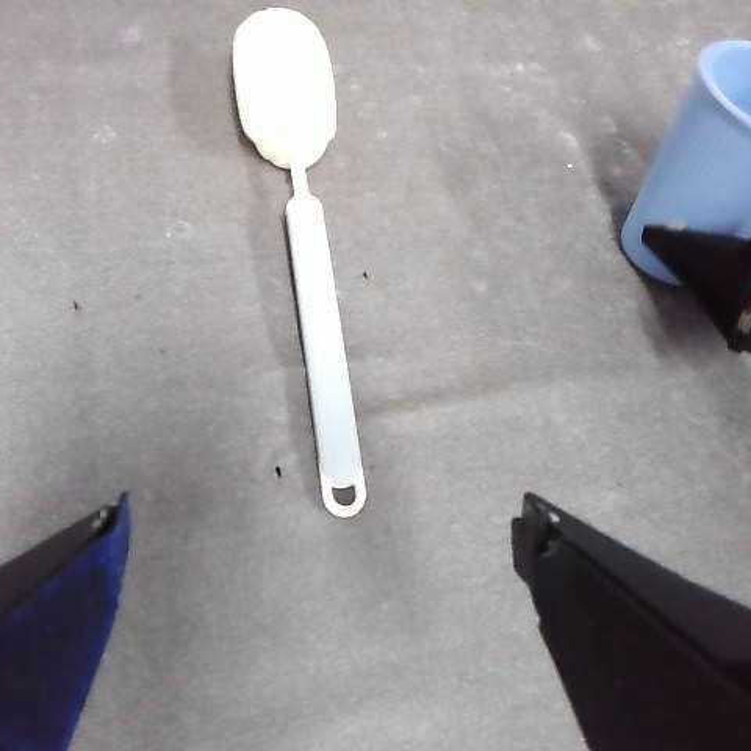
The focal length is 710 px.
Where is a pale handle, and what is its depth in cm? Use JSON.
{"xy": [338, 454], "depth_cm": 31.1}
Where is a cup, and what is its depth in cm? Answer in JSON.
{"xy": [736, 155], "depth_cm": 33.8}
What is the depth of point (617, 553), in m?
0.11
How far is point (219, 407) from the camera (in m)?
0.32
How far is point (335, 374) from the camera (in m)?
0.33
